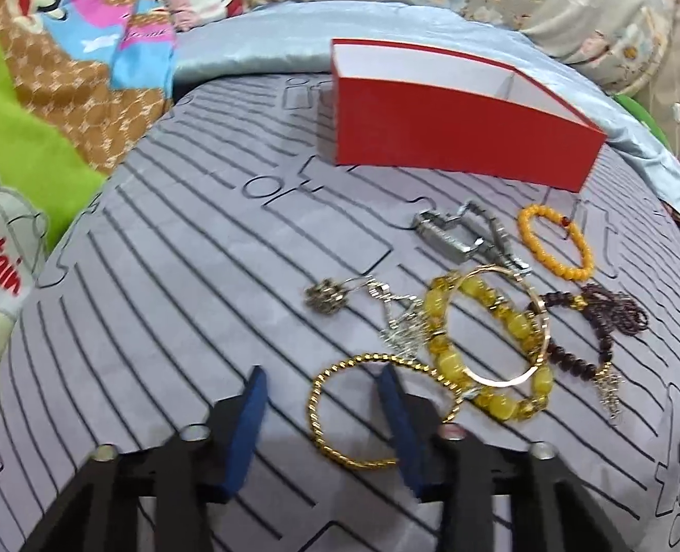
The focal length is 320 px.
The surface at column 128, row 321 lies at roughly 0.131 meters from the camera.
The surface at column 304, row 226 lies at roughly 0.175 meters from the camera.
The surface at column 198, row 453 lies at roughly 0.064 meters from the camera.
